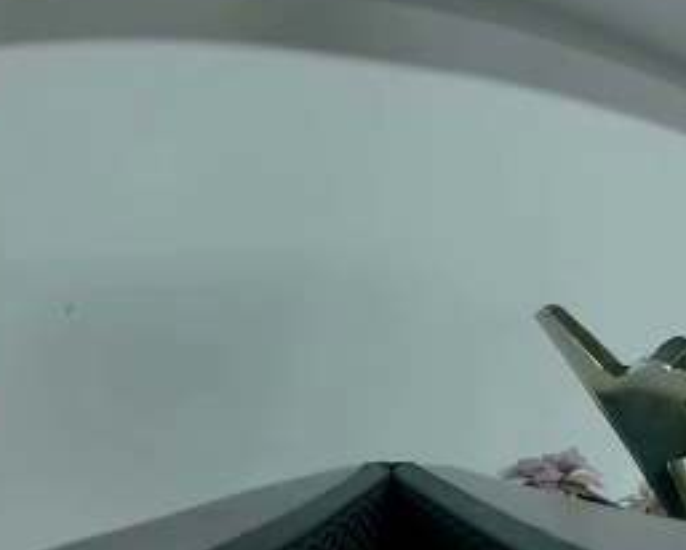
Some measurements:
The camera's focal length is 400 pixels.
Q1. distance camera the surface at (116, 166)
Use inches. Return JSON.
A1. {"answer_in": 14.6}

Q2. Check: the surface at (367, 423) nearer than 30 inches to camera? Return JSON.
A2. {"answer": true}

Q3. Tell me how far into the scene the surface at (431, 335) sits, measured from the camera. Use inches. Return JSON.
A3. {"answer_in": 15.7}

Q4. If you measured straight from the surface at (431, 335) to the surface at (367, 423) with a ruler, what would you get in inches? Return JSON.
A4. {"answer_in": 4.2}

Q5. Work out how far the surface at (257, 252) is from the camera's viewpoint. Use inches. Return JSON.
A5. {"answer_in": 15.0}

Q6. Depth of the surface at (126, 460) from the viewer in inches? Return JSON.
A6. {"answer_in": 13.2}

